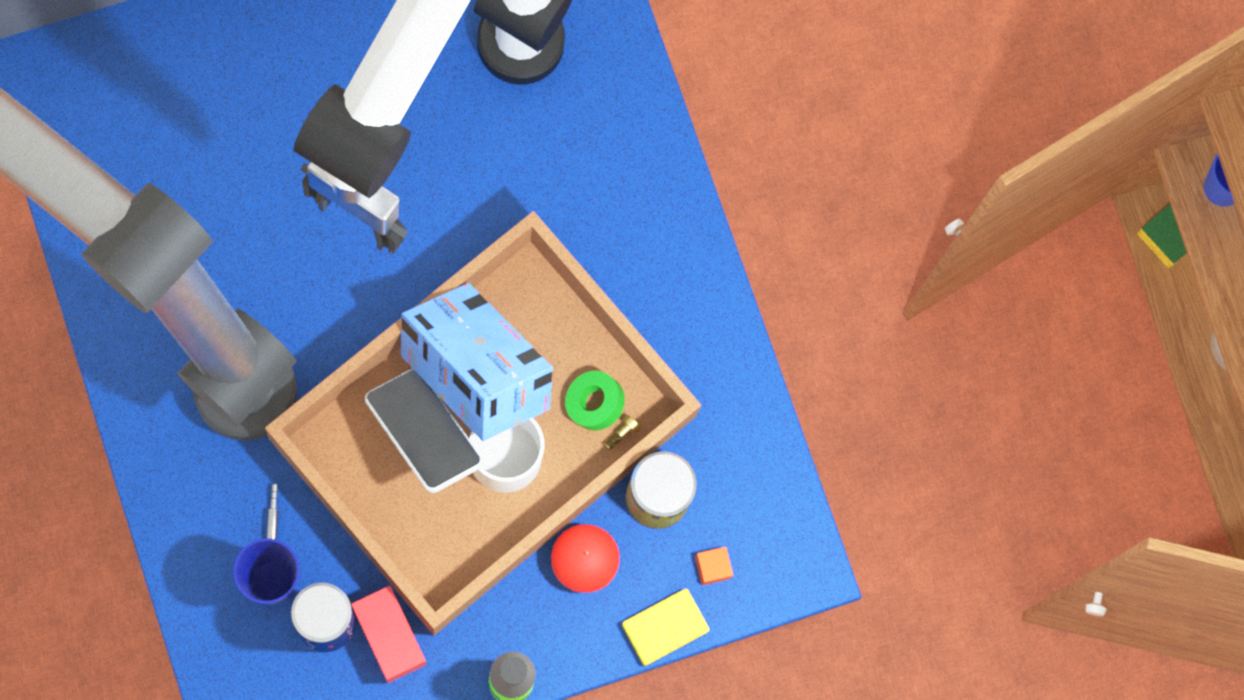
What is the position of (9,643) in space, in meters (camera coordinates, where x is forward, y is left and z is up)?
(4.042, 0.873, -0.419)

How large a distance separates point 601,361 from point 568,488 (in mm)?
156

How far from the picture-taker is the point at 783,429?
334.3cm

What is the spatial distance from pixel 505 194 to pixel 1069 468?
119.0cm

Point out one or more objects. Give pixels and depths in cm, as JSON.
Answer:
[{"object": "block", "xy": [388, 634], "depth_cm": 321.7}, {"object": "can", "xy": [660, 490], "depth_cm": 320.7}]

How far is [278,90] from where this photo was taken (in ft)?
11.13

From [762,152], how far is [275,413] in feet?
3.99

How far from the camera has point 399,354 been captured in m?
3.33

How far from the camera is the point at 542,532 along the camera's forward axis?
3225 millimetres

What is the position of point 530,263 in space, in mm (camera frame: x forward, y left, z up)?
(3363, 108, 103)

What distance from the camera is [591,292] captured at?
328.6cm

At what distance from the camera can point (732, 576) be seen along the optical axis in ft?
10.74

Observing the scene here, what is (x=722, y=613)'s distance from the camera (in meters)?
3.29

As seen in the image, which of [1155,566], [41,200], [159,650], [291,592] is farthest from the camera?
[159,650]

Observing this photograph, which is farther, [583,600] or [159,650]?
[159,650]

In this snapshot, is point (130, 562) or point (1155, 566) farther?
point (130, 562)

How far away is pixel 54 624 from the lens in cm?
405.1

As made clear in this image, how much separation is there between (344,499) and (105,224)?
1.858 feet
